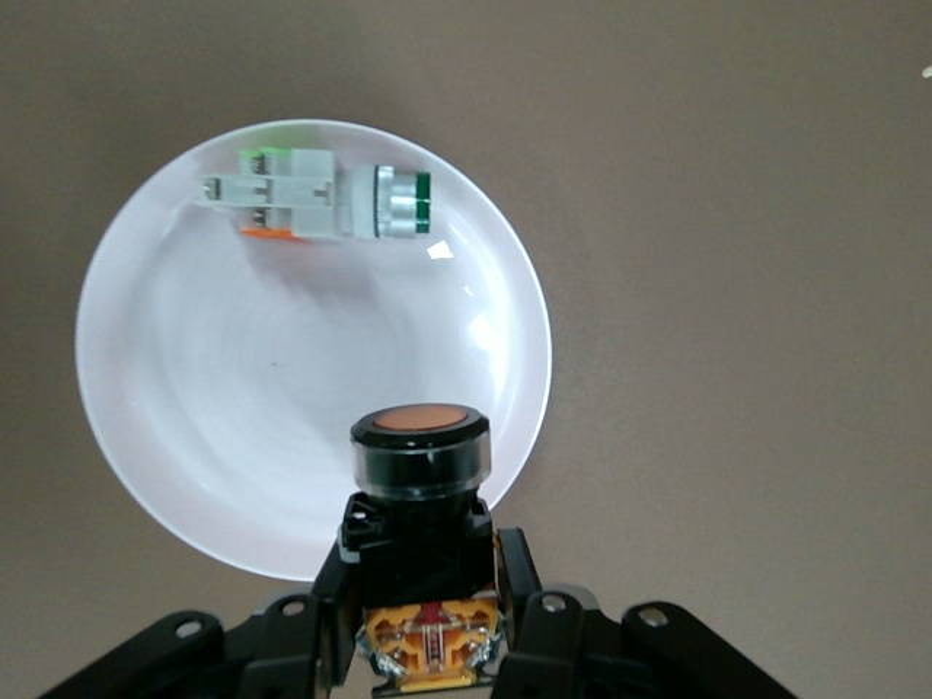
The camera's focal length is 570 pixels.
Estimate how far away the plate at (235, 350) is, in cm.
22.5
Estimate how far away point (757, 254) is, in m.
0.247
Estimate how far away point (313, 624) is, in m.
0.110
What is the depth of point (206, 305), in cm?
23.1
